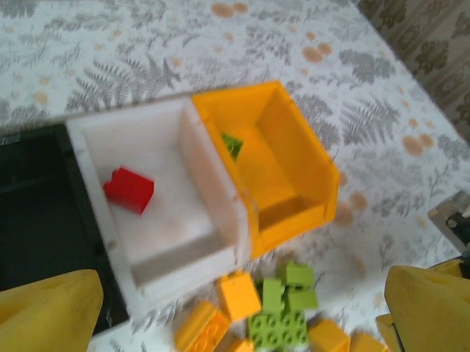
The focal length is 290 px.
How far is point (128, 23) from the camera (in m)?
0.435
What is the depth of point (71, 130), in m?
0.252
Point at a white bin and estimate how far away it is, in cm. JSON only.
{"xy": [213, 191], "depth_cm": 29.5}
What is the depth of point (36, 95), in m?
0.342
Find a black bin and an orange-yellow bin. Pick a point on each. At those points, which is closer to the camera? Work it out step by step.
Black bin: pixel (37, 198), depth ~ 29.0 cm
Orange-yellow bin: pixel (312, 172), depth ~ 33.9 cm
Depths: 29.0 < 33.9
Closer to the camera: black bin
